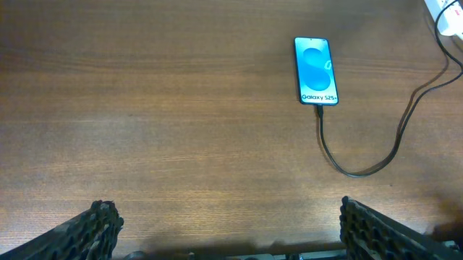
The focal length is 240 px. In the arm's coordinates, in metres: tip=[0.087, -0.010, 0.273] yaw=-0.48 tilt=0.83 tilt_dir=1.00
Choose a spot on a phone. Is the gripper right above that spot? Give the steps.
Phone: at (314, 64)
Going straight down, the gripper lands at: (211, 219)
Offset right in the picture ~ 0.196 m
Offset up in the picture ~ 0.297 m
Picture right, in the arm's axes = (cos(yaw), sin(yaw)) = (cos(-0.48), sin(-0.48)) = (0.887, -0.462)
Picture up, in the arm's axes = (-sin(yaw), cos(yaw)) = (0.462, 0.887)
Move = offset right * picture right + offset up * picture up = 0.196 * (0.887, -0.462) + 0.297 * (0.462, 0.887) = (0.311, 0.173) m
Goal = tip + move = (0.087, -0.010) + (0.311, 0.173) = (0.398, 0.163) m
Distance to move = sqrt(0.311**2 + 0.173**2) = 0.356 m
Lined up (within 0.02 m)? 0.356 >= 0.02, so no
